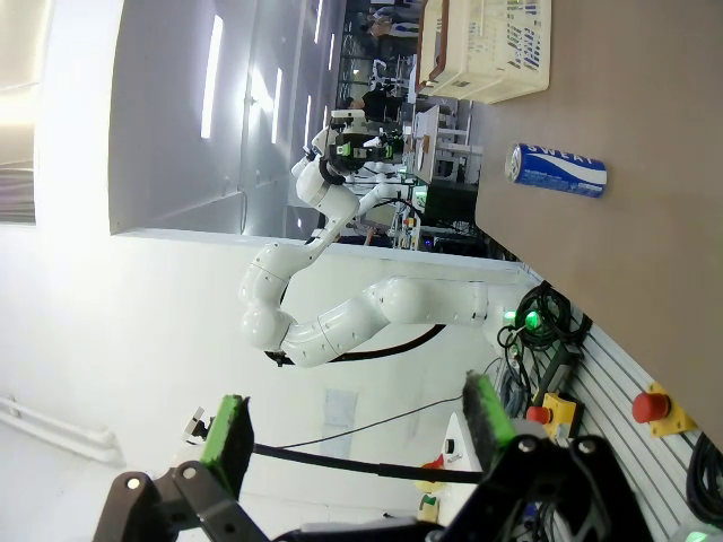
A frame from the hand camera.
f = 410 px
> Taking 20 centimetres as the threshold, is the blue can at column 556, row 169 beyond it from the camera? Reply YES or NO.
YES.
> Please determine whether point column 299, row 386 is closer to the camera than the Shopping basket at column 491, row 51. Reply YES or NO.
NO.
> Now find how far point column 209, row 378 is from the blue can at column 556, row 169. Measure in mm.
2086
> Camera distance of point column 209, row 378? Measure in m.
2.095
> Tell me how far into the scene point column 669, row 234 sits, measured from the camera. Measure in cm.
33.3
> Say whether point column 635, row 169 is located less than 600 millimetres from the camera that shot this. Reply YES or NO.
YES.
